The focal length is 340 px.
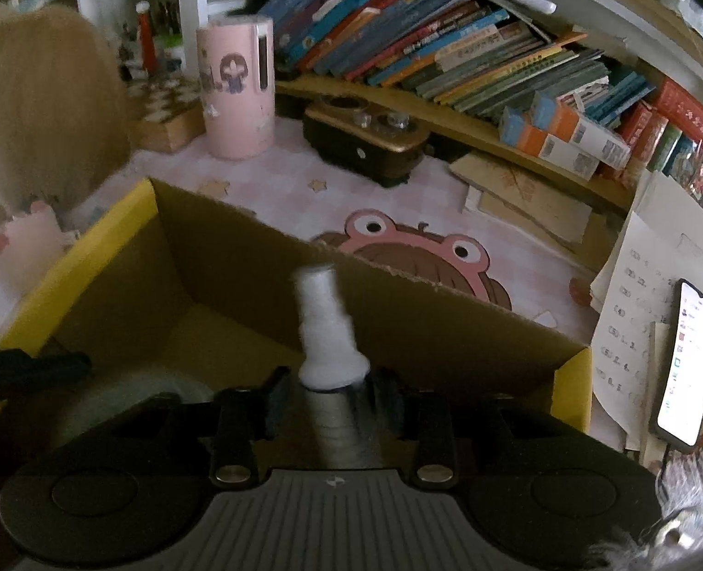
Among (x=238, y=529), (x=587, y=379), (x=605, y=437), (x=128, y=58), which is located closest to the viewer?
(x=238, y=529)

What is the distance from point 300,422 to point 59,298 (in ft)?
0.50

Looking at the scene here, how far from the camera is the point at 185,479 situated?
0.05 m

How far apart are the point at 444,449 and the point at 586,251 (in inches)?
14.90

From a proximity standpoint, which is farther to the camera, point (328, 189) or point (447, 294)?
point (328, 189)

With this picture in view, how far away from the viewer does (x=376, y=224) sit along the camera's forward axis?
1.049 feet

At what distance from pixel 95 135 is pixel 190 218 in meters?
0.28

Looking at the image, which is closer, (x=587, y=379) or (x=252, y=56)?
(x=587, y=379)

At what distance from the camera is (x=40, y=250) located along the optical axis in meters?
0.20

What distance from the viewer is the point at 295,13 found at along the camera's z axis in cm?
38.7

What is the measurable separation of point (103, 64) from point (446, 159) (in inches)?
17.32

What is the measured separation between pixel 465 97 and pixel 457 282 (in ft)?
0.97

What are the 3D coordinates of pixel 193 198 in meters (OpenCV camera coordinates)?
(-0.077, -0.043, 0.153)

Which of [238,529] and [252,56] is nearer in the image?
[238,529]

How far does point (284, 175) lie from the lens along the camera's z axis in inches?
13.85

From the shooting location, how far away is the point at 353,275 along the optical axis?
0.479ft

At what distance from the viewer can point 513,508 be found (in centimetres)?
4.4

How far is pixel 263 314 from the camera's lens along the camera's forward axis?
20.6 cm

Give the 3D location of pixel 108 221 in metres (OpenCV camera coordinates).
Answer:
(-0.120, -0.033, 0.138)

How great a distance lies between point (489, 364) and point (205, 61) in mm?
357

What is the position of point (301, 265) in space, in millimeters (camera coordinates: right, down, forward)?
(-23, -9, 156)

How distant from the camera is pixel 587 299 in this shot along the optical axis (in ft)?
0.96

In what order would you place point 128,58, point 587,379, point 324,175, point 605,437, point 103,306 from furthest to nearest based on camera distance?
point 128,58 > point 324,175 > point 605,437 > point 103,306 > point 587,379
